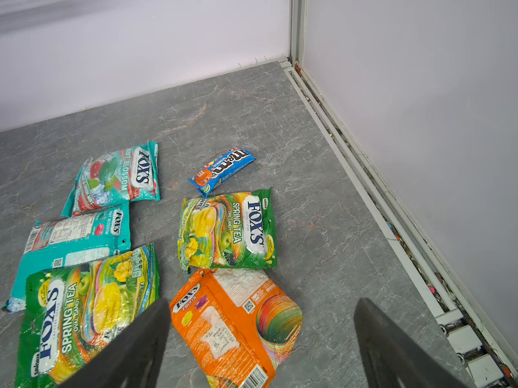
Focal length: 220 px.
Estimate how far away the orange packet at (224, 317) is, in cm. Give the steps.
Real size ≈ 15.6 cm
Edge pixels: (188, 281), (276, 368)
Size in the image = √((276 − 188)² + (368 − 281)²) = 124 px
Depth = focal length × real size / size in the image = 220 × 15.6 / 124 = 27.7 cm
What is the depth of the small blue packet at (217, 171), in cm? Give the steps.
Real size ≈ 11.0 cm
Edge pixels: (196, 188), (245, 150)
Size in the image = √((245 − 196)² + (188 − 150)²) = 62 px
Depth = focal length × real size / size in the image = 220 × 11.0 / 62 = 39.0 cm
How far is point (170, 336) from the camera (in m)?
0.28
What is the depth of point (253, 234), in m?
0.31
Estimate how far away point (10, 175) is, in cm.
45.4
